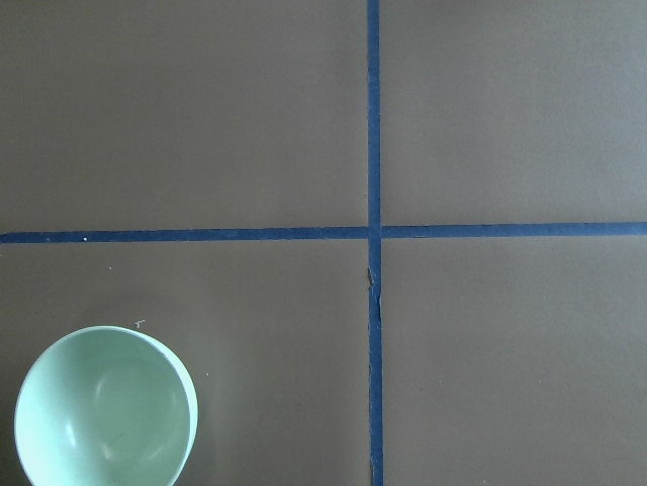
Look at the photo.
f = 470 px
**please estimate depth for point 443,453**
14.2 in

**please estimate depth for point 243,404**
15.0 in

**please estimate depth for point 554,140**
14.8 in

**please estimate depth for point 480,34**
15.3 in

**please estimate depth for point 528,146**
14.8 in

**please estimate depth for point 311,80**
15.8 in

